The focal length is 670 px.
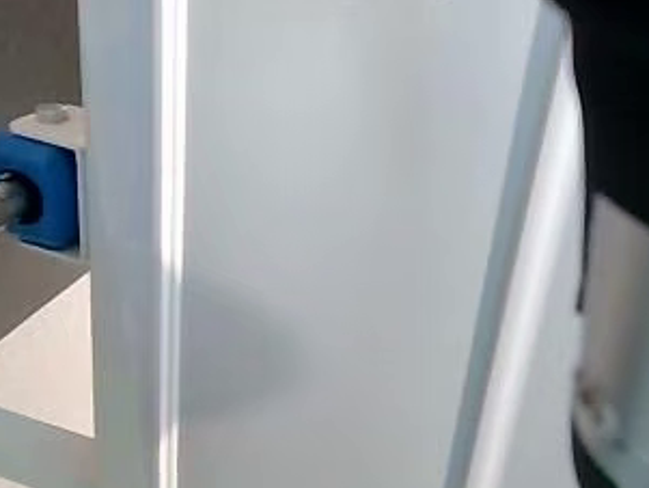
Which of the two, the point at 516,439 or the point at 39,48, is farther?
the point at 39,48

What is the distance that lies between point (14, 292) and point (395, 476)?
49.5cm

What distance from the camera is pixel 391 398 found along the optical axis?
26.2 centimetres

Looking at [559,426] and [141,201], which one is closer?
[559,426]

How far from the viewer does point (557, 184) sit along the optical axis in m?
0.20

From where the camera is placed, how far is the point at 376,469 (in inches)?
10.94

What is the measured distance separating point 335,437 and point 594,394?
0.680ft

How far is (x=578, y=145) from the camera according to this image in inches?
7.69

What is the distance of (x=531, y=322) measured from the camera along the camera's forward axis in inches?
8.76

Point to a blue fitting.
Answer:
(39, 184)

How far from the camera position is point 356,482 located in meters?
0.28

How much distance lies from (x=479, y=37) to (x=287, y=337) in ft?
0.47

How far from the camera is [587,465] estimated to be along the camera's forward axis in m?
0.10

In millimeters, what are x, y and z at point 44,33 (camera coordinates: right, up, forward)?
(-258, 197, 655)

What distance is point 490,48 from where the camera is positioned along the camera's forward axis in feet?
0.65

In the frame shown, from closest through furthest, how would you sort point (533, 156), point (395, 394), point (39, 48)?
point (533, 156)
point (395, 394)
point (39, 48)

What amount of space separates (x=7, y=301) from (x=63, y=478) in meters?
0.19

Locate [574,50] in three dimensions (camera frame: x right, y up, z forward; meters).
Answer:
(0.025, 0.019, 0.063)
